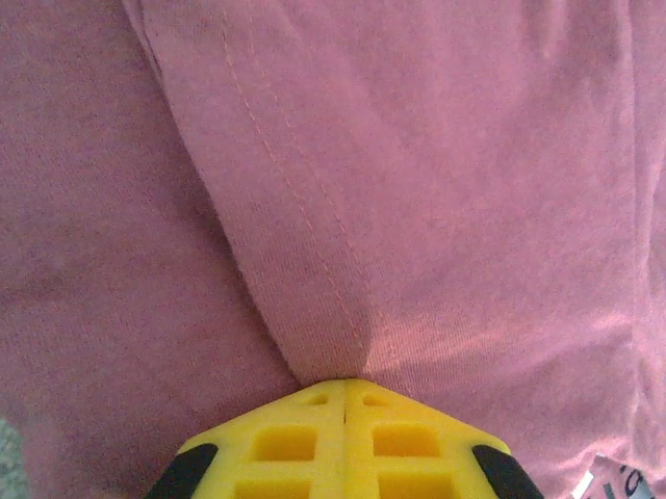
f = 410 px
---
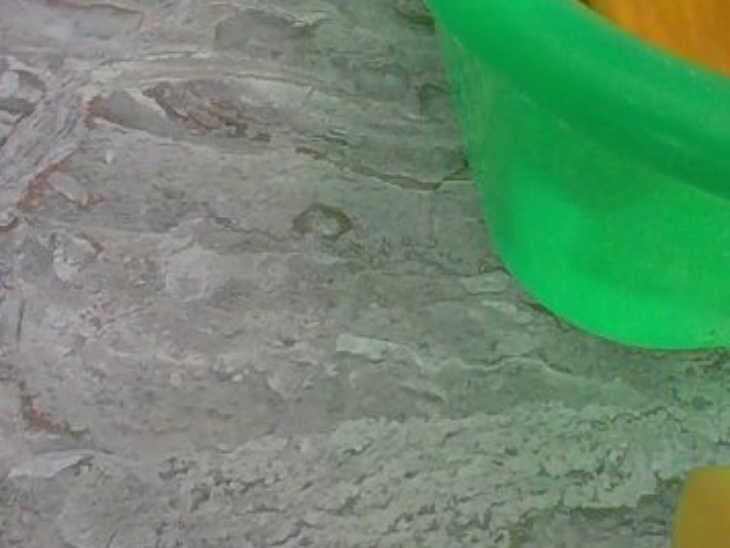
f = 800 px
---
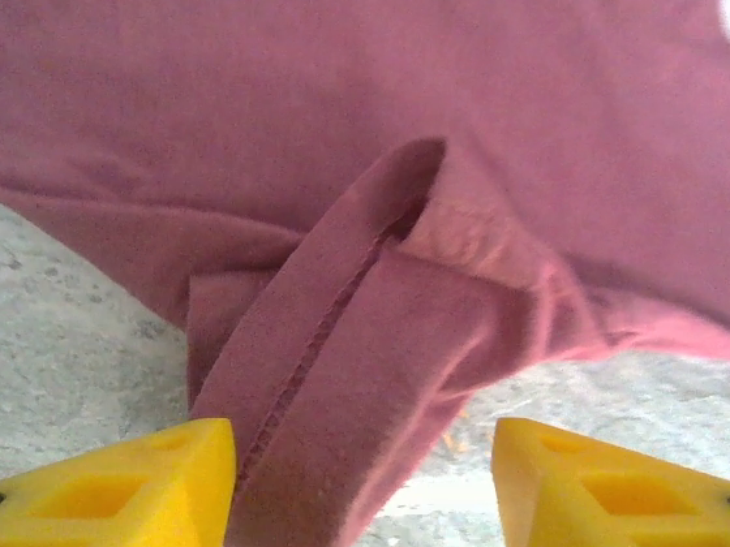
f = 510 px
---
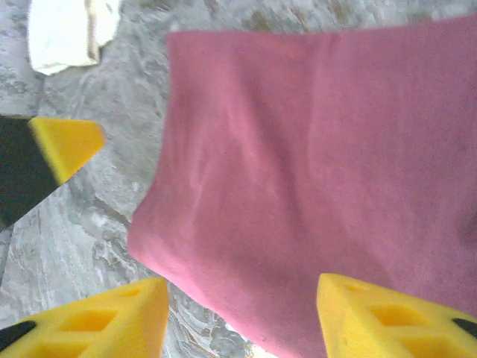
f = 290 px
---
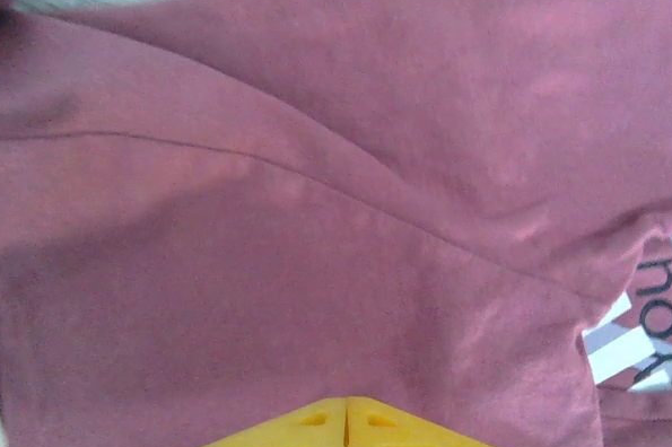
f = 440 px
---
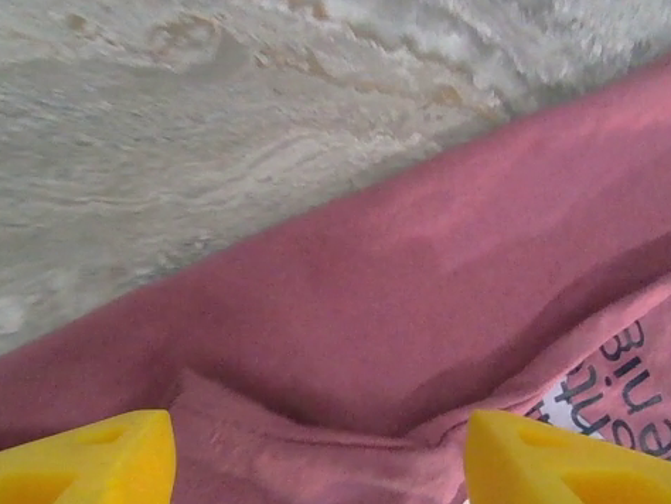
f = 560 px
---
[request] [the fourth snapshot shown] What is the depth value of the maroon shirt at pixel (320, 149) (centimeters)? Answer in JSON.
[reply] {"estimate_cm": 18.1}
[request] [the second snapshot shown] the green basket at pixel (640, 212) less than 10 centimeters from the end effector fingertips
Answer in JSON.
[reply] {"estimate": true}
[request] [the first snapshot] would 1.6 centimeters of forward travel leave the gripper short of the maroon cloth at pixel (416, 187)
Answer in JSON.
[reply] {"estimate": true}
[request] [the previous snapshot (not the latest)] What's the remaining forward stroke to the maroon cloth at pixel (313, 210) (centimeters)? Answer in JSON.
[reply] {"estimate_cm": 6.6}
